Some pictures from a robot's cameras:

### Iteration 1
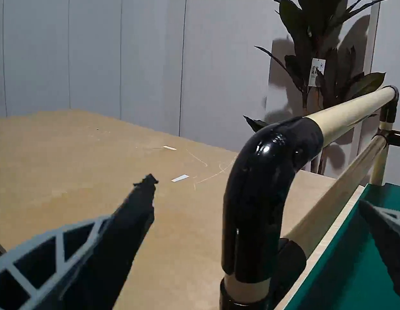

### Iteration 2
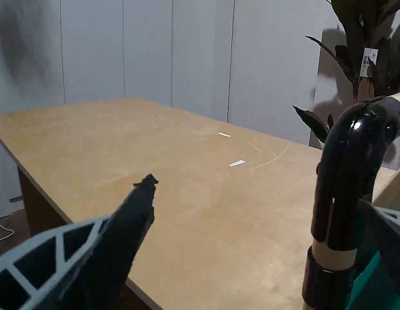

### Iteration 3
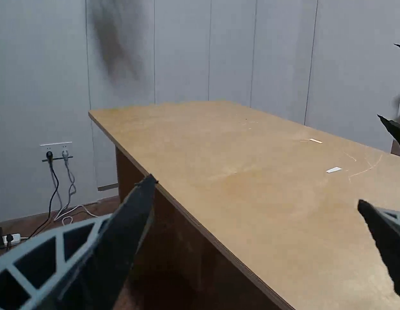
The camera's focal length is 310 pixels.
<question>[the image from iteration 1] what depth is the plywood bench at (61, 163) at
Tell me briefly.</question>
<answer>It's roughly 0.786 metres from the lens.</answer>
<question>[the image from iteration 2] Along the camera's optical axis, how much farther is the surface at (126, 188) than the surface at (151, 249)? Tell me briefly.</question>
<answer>The surface at (126, 188) sits 0.167 metres further back.</answer>
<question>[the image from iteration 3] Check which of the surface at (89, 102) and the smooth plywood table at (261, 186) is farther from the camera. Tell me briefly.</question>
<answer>The surface at (89, 102), I'd say.</answer>
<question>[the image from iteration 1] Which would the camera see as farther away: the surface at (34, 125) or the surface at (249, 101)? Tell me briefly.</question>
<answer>It's the surface at (249, 101).</answer>
